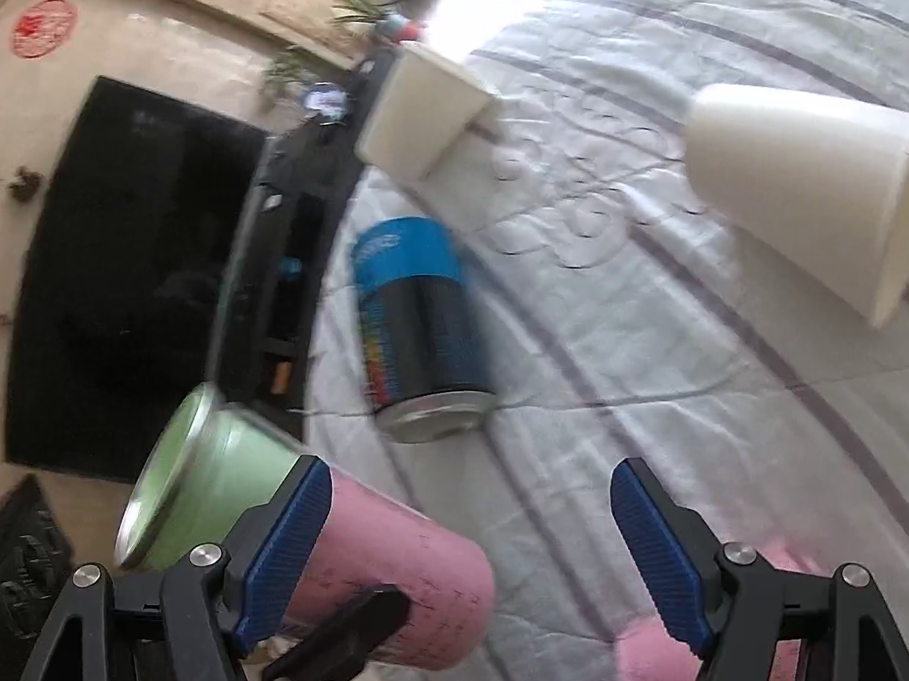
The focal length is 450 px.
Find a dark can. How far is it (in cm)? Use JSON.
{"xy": [428, 379], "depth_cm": 20.5}
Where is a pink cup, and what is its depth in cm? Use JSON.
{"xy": [371, 542], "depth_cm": 13.2}
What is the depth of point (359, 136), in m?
1.604
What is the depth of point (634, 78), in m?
0.206
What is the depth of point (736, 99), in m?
0.118
